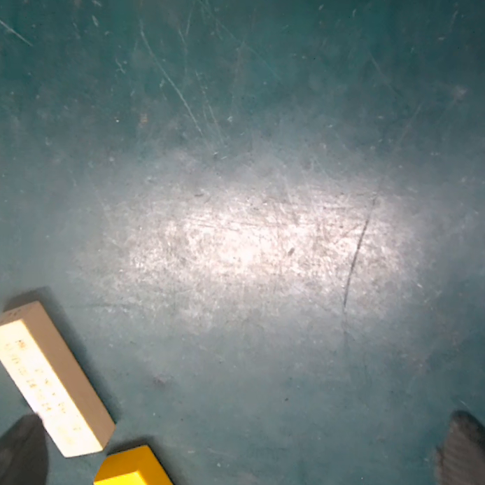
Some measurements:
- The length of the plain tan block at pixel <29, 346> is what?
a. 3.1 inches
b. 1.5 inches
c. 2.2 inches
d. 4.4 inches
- a
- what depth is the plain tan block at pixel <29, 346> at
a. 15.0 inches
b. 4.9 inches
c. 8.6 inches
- c
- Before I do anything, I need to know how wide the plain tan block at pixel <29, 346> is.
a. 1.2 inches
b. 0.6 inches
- a
